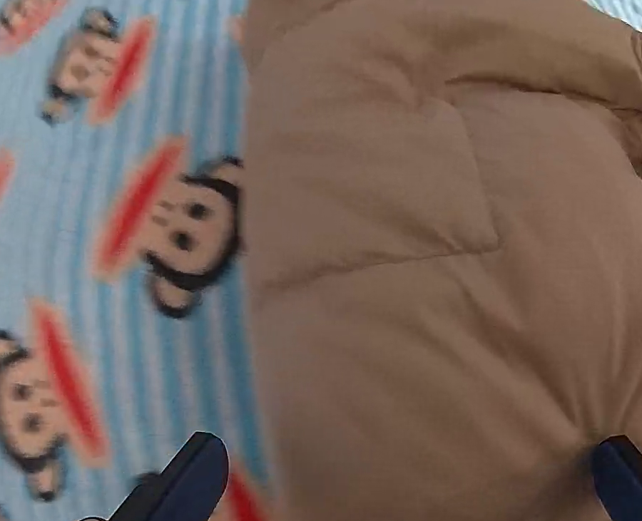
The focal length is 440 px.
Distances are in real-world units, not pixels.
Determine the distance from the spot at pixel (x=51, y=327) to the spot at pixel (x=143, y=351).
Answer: 4.6 cm.
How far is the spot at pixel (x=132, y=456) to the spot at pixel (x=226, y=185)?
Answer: 12.4 cm.
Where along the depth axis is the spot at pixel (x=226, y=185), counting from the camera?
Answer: 19.6 cm.
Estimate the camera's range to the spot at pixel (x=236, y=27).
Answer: 23.0 cm.
